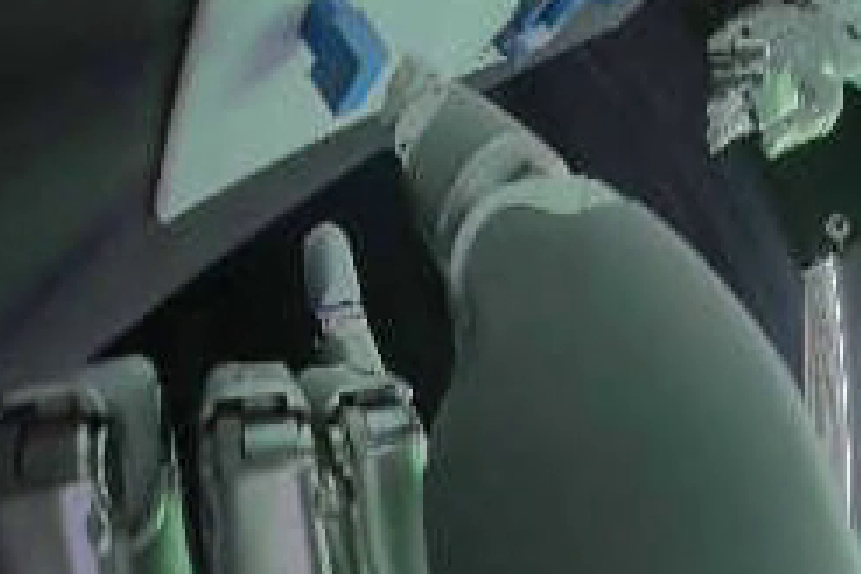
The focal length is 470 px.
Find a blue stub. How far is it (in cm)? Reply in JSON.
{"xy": [348, 54], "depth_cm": 12.1}
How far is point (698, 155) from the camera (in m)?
1.754
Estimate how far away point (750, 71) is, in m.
0.362
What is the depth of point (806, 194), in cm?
235.9
